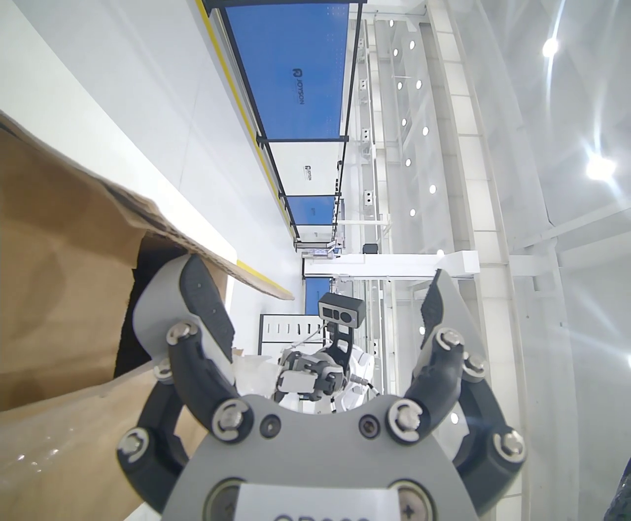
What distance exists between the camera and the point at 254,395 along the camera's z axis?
0.067 meters

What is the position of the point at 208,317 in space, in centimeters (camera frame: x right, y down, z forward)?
(-4.2, 2.1, 8.7)

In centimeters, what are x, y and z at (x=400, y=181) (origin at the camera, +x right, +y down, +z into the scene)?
(221.8, -219.3, 649.5)

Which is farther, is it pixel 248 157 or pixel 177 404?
pixel 248 157

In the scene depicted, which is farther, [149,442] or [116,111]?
[116,111]

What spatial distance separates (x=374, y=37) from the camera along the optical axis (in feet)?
20.243

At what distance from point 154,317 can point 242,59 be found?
2709mm

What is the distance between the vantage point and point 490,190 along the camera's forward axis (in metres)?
4.648

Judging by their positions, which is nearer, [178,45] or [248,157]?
[178,45]

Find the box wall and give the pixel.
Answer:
(59, 277)

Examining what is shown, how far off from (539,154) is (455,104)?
6.844ft

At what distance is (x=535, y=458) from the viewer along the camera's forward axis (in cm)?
375.9

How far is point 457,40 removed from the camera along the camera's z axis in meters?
4.893

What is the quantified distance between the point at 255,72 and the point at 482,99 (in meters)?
4.966

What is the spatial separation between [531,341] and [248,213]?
524.8 cm

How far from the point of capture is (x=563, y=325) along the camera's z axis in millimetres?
3453

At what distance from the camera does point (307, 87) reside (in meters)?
2.268

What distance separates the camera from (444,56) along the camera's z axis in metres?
4.890
